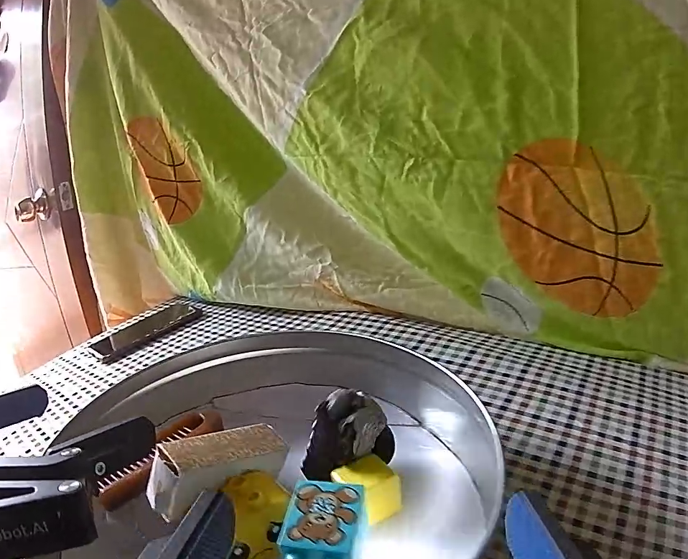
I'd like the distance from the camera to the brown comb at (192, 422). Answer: 274 mm
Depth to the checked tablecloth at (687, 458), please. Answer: 235 mm
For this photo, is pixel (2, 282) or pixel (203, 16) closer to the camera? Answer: pixel (203, 16)
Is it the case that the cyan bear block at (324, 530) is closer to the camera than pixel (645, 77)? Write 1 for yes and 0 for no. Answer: 1
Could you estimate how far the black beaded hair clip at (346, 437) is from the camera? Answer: 224 mm
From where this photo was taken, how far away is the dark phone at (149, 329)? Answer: 554 mm
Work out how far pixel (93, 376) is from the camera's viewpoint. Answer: 451 mm
